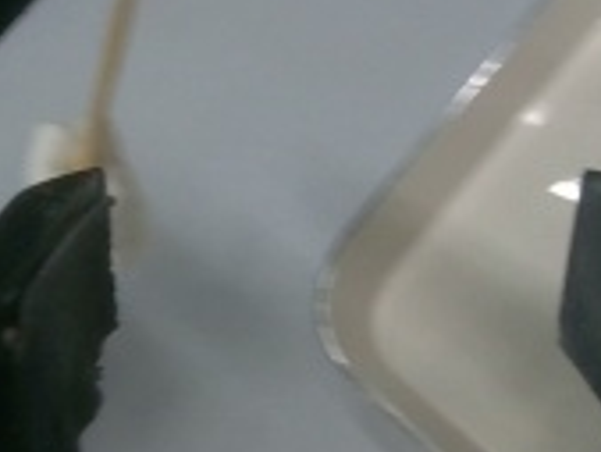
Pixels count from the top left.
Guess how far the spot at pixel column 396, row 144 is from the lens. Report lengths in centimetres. 24.6
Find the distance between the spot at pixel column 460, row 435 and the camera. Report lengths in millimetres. 187
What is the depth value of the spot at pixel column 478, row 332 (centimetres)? 19.9
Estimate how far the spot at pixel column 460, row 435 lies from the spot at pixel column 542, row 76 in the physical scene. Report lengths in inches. 4.1
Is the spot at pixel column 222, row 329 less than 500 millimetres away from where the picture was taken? yes
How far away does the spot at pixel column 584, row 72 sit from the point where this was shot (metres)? 0.221
